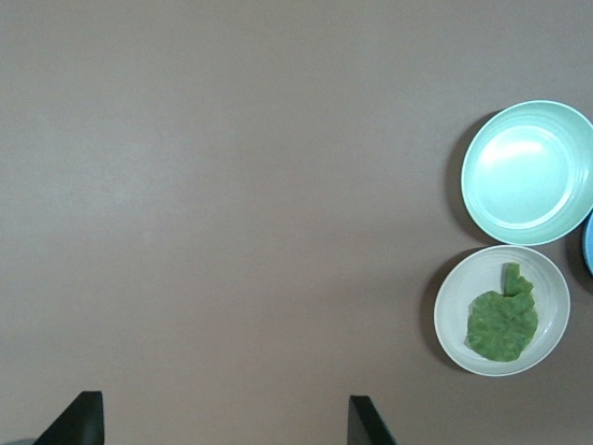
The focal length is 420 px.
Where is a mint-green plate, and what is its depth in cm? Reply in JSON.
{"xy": [526, 177], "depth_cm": 59.2}
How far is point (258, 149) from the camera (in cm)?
59.2
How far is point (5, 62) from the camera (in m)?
0.575
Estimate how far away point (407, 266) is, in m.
0.619
